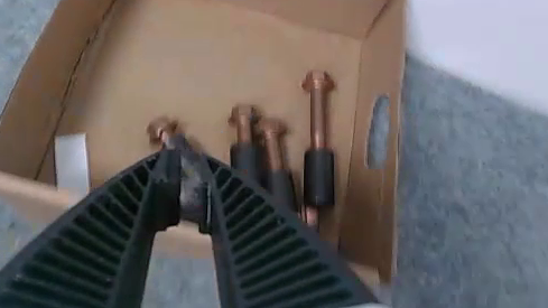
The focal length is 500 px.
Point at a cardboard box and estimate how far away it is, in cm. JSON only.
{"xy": [180, 20], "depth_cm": 35.4}
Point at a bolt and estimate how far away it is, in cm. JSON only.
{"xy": [317, 84], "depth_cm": 32.5}
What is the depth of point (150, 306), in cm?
26.9
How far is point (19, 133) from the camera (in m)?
0.26
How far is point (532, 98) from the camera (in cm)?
35.2
